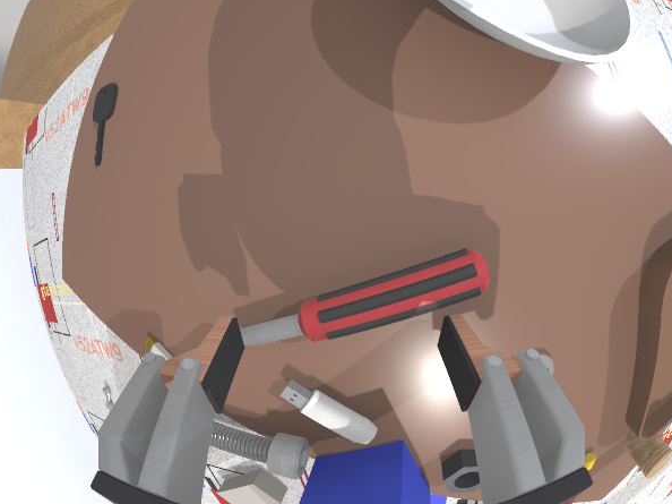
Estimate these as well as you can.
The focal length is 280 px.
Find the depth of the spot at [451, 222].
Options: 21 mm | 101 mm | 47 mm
101 mm
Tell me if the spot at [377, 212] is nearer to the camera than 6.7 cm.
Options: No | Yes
No
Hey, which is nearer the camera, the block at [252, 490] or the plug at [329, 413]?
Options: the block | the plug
the plug
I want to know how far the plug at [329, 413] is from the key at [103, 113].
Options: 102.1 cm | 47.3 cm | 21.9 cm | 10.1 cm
21.9 cm
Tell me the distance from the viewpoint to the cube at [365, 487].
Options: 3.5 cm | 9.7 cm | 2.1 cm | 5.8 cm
9.7 cm
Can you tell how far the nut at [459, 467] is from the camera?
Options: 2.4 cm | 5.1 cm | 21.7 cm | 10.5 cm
10.5 cm
